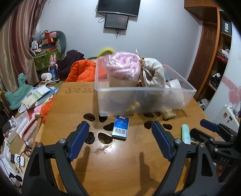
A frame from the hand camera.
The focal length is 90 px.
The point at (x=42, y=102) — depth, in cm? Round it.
49 centimeters

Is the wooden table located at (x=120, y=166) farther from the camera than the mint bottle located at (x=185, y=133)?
no

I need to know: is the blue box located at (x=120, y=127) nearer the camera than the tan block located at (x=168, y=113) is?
yes

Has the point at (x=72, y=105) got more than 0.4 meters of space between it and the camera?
no

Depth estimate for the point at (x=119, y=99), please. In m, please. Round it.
0.16 meters

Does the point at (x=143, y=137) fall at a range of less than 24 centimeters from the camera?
yes

